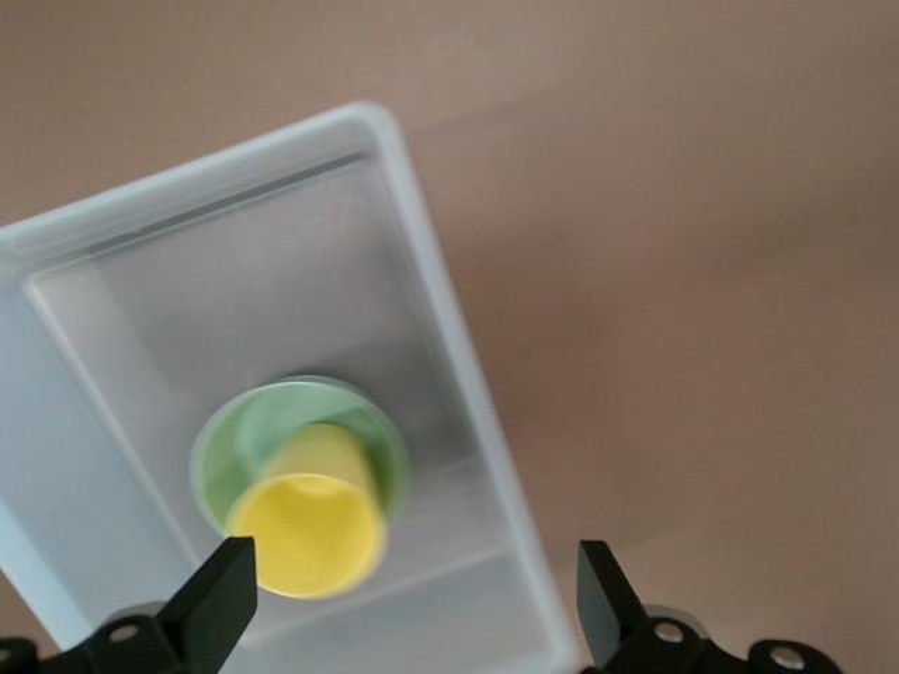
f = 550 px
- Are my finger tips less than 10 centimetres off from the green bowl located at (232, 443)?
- Nope
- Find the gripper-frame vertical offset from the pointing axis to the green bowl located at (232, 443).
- 2.0 centimetres down
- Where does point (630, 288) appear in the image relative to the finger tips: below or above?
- Above
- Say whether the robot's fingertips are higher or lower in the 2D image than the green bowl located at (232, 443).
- Lower
